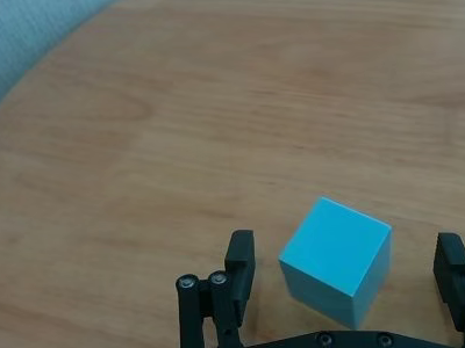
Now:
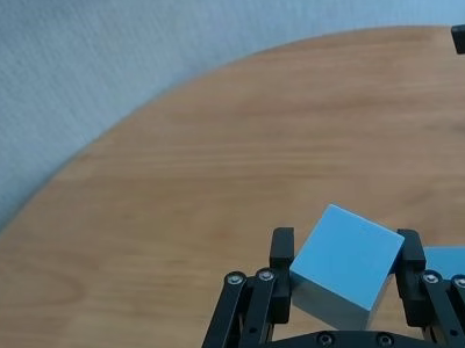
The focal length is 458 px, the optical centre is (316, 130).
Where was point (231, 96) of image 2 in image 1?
out of view
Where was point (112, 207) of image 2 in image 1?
[181, 36]
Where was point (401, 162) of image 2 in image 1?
out of view
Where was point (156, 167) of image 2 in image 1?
[232, 5]
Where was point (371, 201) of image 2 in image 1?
out of view
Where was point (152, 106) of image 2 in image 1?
out of view
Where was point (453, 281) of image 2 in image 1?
on the gripper
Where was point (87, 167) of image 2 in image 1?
out of view
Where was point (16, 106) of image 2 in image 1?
out of view
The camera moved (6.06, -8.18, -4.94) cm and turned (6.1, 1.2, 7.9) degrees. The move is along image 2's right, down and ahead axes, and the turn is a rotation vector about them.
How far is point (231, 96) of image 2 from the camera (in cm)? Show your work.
Same point in image 1: out of view, so can't triangulate
Depth by eye ≈ 46.9 cm
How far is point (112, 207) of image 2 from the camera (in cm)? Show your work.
Same point in image 1: (181, 36)
Lens distortion: small
With the camera's turn undone = (181, 36) rotated by (-6.1, -1.2, -7.9) degrees = (164, 105)
Parallax in y = 105 - 207 = -102 px
Pixels from centre = 105 - 130 = -25 px
Depth = (focal length × move down - pixels from centre × move ahead) / parallax = (458 × (-8.18) - (-25) × (-4.94)) / (-102) = (-3746.44 - 123.5) / (-102) = -3869.94 / (-102) = 37.9 cm
